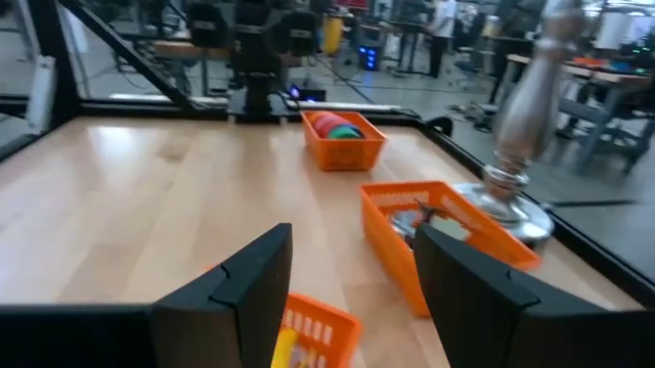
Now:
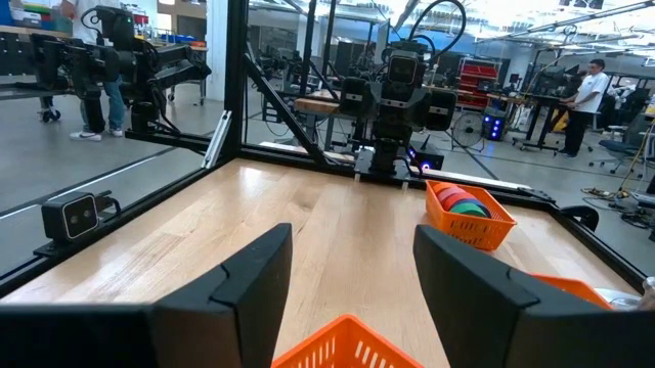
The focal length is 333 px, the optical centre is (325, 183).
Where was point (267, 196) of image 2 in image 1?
[125, 155]
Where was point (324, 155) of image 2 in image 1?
[190, 100]
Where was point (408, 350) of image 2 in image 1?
[297, 279]
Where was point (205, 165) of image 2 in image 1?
[30, 130]
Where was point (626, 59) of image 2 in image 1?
out of view
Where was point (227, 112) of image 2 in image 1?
[48, 59]
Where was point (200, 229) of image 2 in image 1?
[34, 208]
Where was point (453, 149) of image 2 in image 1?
[336, 83]
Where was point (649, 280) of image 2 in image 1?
[486, 168]
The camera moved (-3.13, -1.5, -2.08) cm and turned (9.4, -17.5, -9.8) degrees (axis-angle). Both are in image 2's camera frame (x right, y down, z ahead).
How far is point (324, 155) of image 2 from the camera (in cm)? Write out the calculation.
Match in image 1: (190, 100)
Lens distortion: small
With the camera's turn undone = (190, 100) rotated by (-9.4, 17.5, 9.8) degrees = (310, 148)
Disparity in x = 310 − 324 = -14 px
Pixels from centre = 310 − 325 = -15 px
Depth = (focal length × move right − pixels from centre × move ahead) ÷ disparity = (333 × (-3.13) − (-15) × (-2.08)) ÷ (-14) = (-1042.29 − 31.2) ÷ (-14) = -1073.49 ÷ (-14) = 76.7 cm
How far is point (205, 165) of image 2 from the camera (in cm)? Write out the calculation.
Match in image 1: (30, 130)
Lens distortion: small
With the camera's turn undone = (30, 130) rotated by (-9.4, 17.5, 9.8) degrees = (186, 158)
Disparity in x = 186 − 205 = -19 px
Pixels from centre = 186 − 325 = -139 px
Depth = (focal length × move right − pixels from centre × move ahead) ÷ disparity = (333 × (-3.13) − (-139) × (-2.08)) ÷ (-19) = (-1042.29 − 289.12) ÷ (-19) = -1331.41 ÷ (-19) = 70.1 cm
